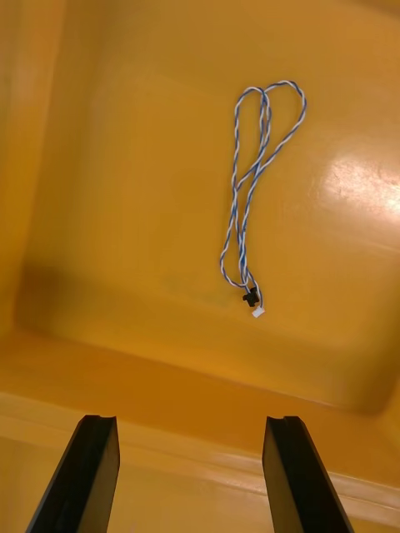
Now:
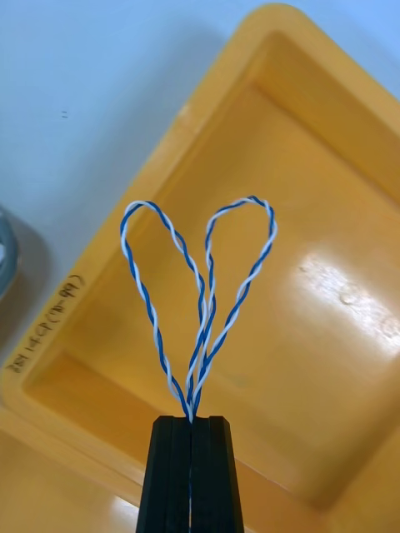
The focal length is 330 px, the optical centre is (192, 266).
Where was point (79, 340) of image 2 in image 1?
[28, 308]
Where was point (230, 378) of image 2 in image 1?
[209, 297]
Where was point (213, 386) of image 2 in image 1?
[194, 312]
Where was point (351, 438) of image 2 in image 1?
[383, 322]
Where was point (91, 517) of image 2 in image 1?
[122, 482]
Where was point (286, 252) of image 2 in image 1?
[217, 120]
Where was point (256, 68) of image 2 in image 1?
out of view
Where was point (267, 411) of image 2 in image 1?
[267, 322]
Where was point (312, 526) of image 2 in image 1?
[363, 432]
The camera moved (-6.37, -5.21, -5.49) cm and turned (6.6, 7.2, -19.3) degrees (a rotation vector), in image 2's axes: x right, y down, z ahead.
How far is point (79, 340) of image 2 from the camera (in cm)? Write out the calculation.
Same point in image 1: (28, 308)
Lens distortion: small
With the camera's turn undone = (28, 308) rotated by (-6.6, -7.2, 19.3) degrees = (-41, 282)
Shift in x = -41 - 79 = -120 px
Pixels from centre = -41 - 192 = -233 px
Depth = (focal length * move right - pixels from centre * move ahead) / shift = (330 * (-6.37) - (-233) * (-5.49)) / (-120) = (-2102.1 - 1279.17) / (-120) = -3381.27 / (-120) = 28.2 cm
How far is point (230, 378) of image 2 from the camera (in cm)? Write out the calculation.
Same point in image 1: (209, 297)
Lens distortion: small
With the camera's turn undone = (209, 297) rotated by (-6.6, -7.2, 19.3) degrees = (150, 332)
Shift in x = 150 - 230 = -80 px
Pixels from centre = 150 - 192 = -42 px
Depth = (focal length * move right - pixels from centre * move ahead) / shift = (330 * (-6.37) - (-42) * (-5.49)) / (-80) = (-2102.1 - 230.58) / (-80) = -2332.68 / (-80) = 29.2 cm
